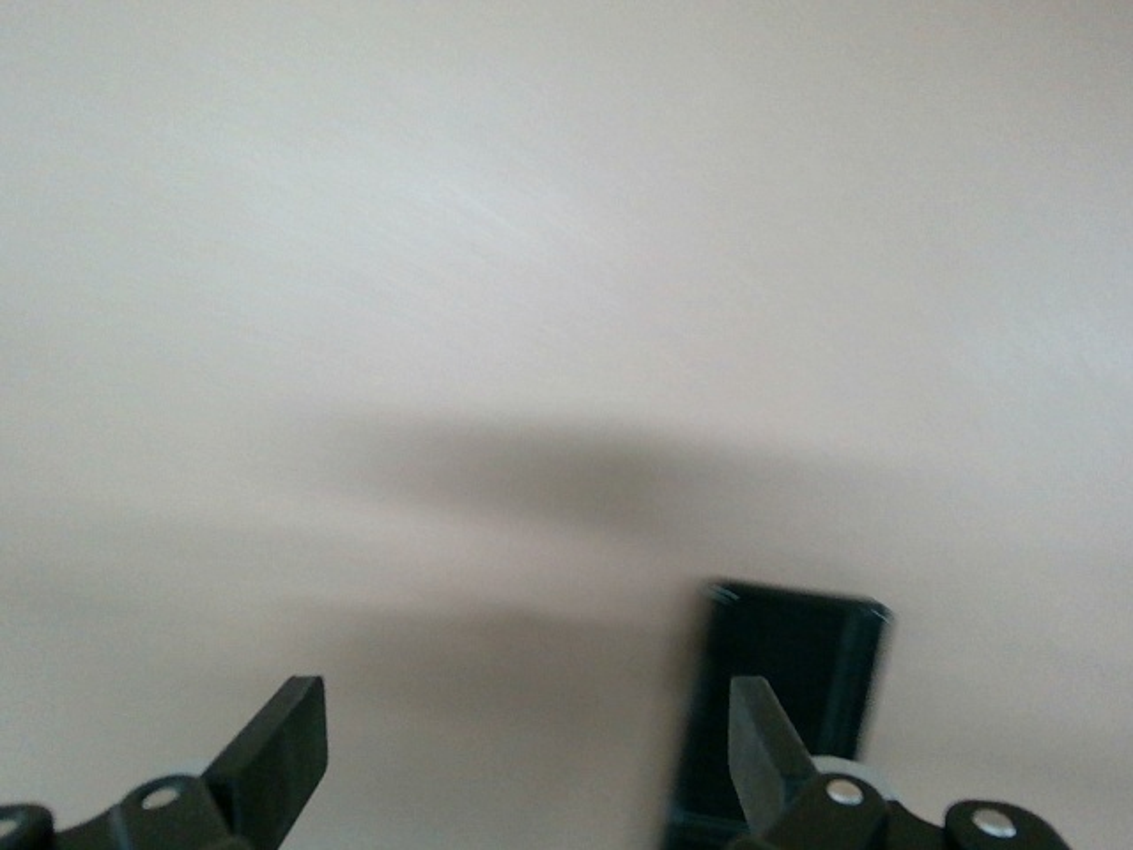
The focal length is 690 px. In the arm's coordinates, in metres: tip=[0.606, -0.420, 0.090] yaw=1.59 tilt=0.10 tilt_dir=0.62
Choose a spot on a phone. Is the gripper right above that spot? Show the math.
Phone: at (795, 682)
Where the gripper would land: (529, 554)
Offset right in the picture ≈ 0.101 m
Offset up in the picture ≈ -0.052 m
Picture right, in the arm's axes = (cos(yaw), sin(yaw)) = (cos(1.59), sin(1.59)) = (-0.019, 1.000)
Picture up, in the arm's axes = (-sin(yaw), cos(yaw)) = (-1.000, -0.019)
Move = offset right × picture right + offset up × picture up = 0.101 × (-0.019, 1.000) + (-0.052) × (-1.000, -0.019) = (0.050, 0.102) m
Goal = tip + move = (0.606, -0.420) + (0.050, 0.102) = (0.656, -0.318) m
Length of the move = √(0.050² + 0.102²) = 0.114 m
Lined up (within 0.02 m)? 0.114 ≥ 0.02, so no
